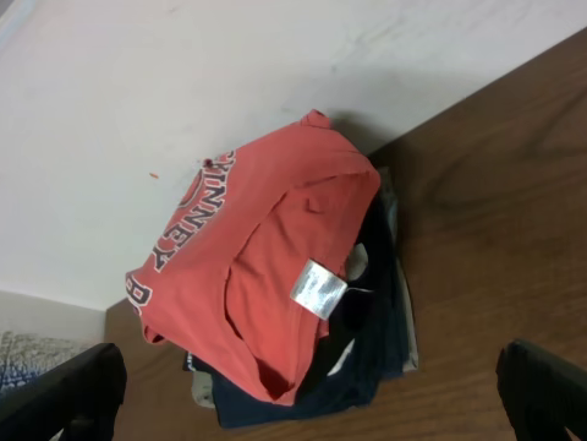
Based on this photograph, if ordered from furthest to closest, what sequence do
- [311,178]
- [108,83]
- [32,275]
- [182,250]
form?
1. [32,275]
2. [108,83]
3. [182,250]
4. [311,178]

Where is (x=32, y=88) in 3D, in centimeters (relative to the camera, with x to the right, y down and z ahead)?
(-23.4, -11.8, 36.4)

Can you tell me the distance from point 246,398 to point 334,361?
0.12m

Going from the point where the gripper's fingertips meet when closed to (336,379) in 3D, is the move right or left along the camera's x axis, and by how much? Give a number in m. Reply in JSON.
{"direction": "right", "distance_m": 0.037}

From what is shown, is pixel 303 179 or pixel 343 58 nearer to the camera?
pixel 303 179

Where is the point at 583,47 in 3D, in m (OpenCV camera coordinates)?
(0.308, -0.184, 0.403)

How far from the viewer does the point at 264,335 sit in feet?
1.03

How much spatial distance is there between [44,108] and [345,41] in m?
0.29

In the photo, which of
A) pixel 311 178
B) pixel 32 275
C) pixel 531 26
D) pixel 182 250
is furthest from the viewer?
pixel 32 275

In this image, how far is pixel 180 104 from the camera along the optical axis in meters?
0.41

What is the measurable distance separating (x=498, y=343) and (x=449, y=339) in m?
0.04

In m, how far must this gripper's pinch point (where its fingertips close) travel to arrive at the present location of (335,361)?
0.28

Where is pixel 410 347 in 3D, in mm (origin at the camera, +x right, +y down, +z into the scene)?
(116, 125, 388)

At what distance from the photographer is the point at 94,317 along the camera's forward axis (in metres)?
0.74

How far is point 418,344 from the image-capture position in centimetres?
39.3

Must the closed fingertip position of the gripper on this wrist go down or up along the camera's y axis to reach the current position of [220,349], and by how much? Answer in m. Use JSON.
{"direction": "down", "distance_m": 0.075}

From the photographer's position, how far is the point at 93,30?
33.1 cm

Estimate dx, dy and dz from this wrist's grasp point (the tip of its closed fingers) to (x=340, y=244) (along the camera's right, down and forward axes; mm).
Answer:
(33, -16, 208)

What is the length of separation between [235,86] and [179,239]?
0.529 feet

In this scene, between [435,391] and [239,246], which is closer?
[239,246]

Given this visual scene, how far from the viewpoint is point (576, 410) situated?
66 mm

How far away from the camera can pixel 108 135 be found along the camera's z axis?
0.42 meters

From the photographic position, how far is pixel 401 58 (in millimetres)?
404

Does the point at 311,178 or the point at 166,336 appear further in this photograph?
the point at 166,336

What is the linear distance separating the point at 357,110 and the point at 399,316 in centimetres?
23.2

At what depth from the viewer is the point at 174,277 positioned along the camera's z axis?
1.111ft

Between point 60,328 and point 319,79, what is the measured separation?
59.5 cm
